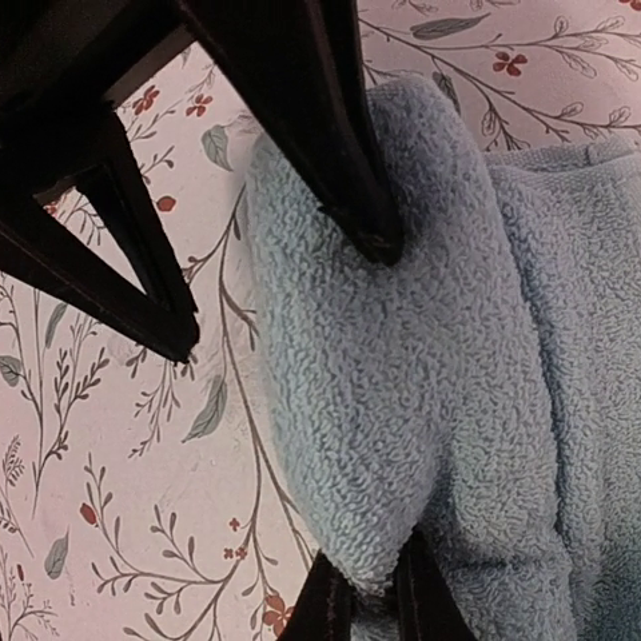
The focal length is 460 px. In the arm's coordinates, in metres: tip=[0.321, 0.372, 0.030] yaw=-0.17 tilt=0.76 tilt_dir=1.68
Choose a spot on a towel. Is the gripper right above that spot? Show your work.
Towel: pixel (510, 393)
Spot straight below the gripper: (375, 550)
Offset right in the image ≈ 0.031 m
Offset up in the image ≈ 0.034 m
Image right, in the arm's axes = (cos(yaw), sin(yaw)) = (cos(-0.17), sin(-0.17)) = (0.986, -0.169)
Image up, in the arm's axes = (-sin(yaw), cos(yaw)) = (0.169, 0.986)
Move = offset right × image right + offset up × image up = 0.031 × (0.986, -0.169) + 0.034 × (0.169, 0.986) = (0.036, 0.028) m
Target = tip + move = (0.321, 0.372) + (0.036, 0.028) = (0.357, 0.400) m
Distance to move = √(0.036² + 0.028²) = 0.046 m
Lined up (within 0.02 m)? 0.046 ≥ 0.02, so no
